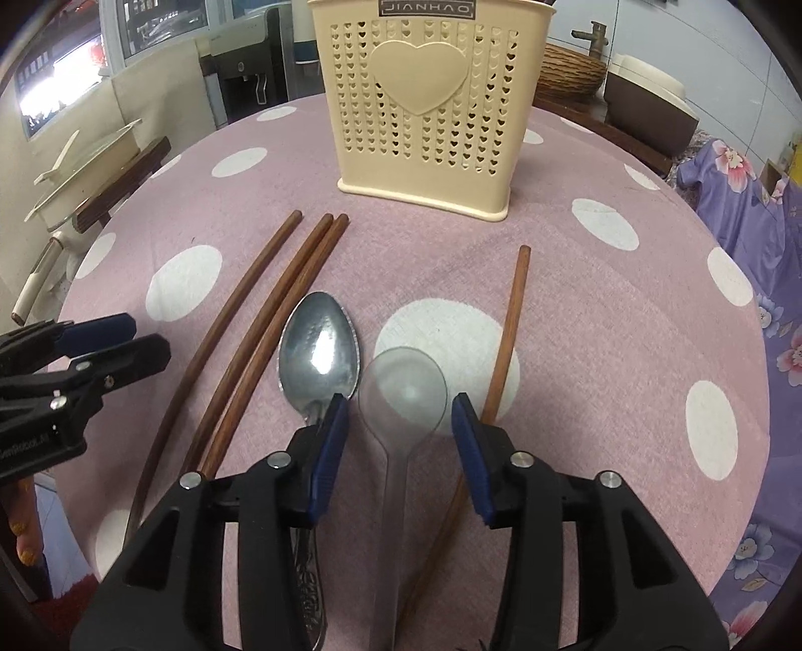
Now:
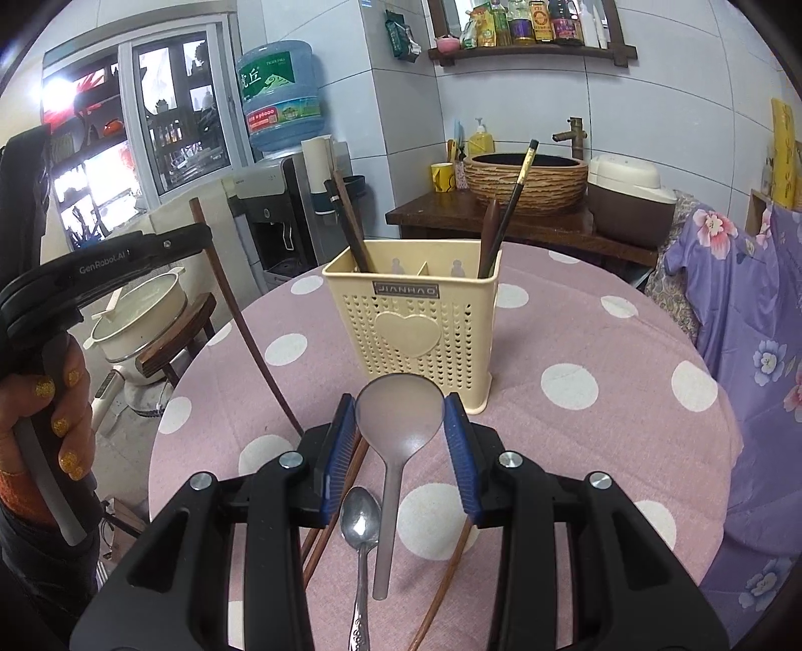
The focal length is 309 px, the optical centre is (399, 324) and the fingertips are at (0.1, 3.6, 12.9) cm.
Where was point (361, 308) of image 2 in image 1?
[353, 40]
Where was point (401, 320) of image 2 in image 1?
[412, 51]
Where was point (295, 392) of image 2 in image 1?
[242, 196]
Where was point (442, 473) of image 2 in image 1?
[451, 287]
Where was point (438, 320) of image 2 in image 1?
[468, 51]
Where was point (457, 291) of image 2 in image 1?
[502, 11]
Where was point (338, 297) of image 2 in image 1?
[323, 31]
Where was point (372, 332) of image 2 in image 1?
[362, 77]
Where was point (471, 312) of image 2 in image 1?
[518, 43]
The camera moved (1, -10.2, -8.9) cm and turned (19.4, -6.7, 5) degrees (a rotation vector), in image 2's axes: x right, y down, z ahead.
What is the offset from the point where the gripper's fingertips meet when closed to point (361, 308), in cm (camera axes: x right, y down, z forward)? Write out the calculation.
Match in image 1: (353, 40)
Lens distortion: too large to triangulate
Depth by eye: about 26.1 cm
Right of the camera = (x - centre x) * depth / focal length = (361 - 399) * 26.1 / 309 = -3.2 cm
Down from the camera = (y - centre y) * depth / focal length = (308 - 324) * 26.1 / 309 = -1.4 cm
From the fingertips = (right, down, depth) - fingertips = (-3.2, -1.4, 26.1) - (0.1, 3.6, 12.9) = (-3.3, -5.0, 13.2) cm
Between the fingers? no
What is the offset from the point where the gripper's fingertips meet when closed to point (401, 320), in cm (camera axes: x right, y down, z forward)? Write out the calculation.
Match in image 1: (412, 51)
Lens distortion: too large to triangulate
Depth by eye: about 25.3 cm
Right of the camera = (x - centre x) * depth / focal length = (401 - 399) * 25.3 / 309 = 0.2 cm
Down from the camera = (y - centre y) * depth / focal length = (320 - 324) * 25.3 / 309 = -0.3 cm
From the fingertips = (right, down, depth) - fingertips = (0.2, -0.3, 25.3) - (0.1, 3.6, 12.9) = (0.1, -3.9, 12.4) cm
Between the fingers? no
